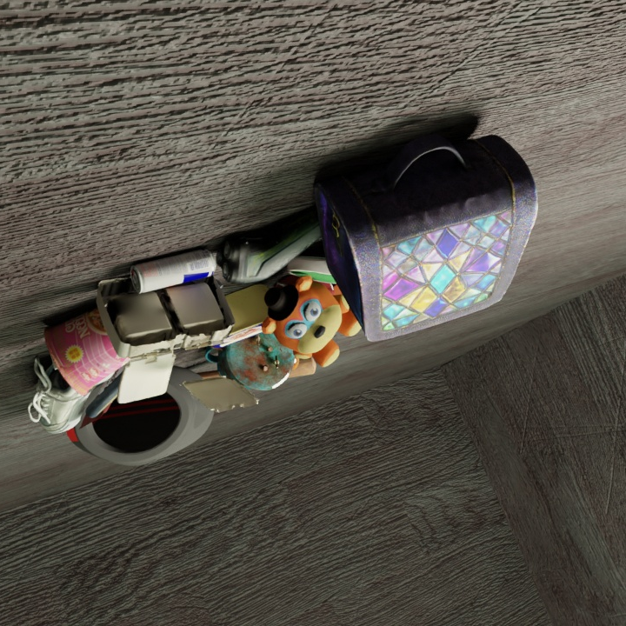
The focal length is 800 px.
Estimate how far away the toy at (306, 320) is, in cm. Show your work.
Edges: (264, 296), (339, 354)
True size parallel to the image plane ≈ 13.4 cm
Size in pixels = √((339 − 264)² + (354 − 296)²) = 95 px
Distance = focal length × true size ÷ size in pixels = 800 × 13.4 ÷ 95 = 112.8 cm
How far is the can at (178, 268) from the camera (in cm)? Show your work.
Edges: (131, 280), (216, 261)
True size parallel to the image plane ≈ 10.0 cm
Size in pixels = √((216 − 131)² + (280 − 261)²) = 87 px
Distance = focal length × true size ÷ size in pixels = 800 × 10.0 ÷ 87 = 92.0 cm
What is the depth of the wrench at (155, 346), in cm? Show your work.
Edges: (101, 321), (233, 321)
True size parallel to the image plane ≈ 18.2 cm
Size in pixels = 233 − 101 = 132 px
Distance = focal length × true size ÷ size in pixels = 800 × 18.2 ÷ 132 = 110.3 cm
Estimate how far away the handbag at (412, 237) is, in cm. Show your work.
Edges: (327, 265), (536, 195)
True size parallel to the image plane ≈ 24.0 cm
Size in pixels = √((536 − 327)² + (265 − 195)²) = 220 px
Distance = focal length × true size ÷ size in pixels = 800 × 24.0 ÷ 220 = 87.3 cm
